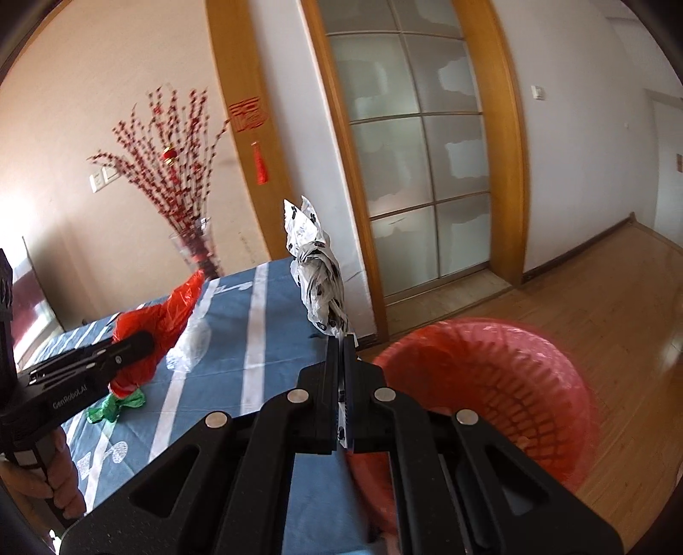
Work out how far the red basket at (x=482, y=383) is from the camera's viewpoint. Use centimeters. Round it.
It's roughly 34cm from the lens.
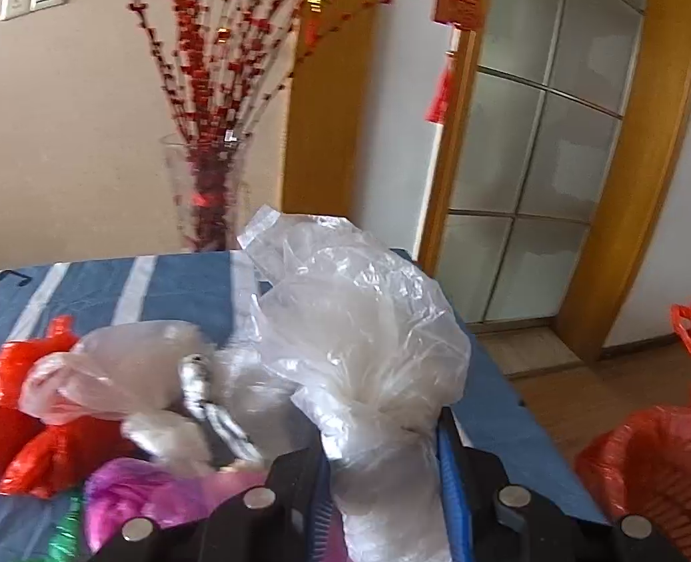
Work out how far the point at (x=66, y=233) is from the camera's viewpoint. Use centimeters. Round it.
It's roughly 79cm from the lens.
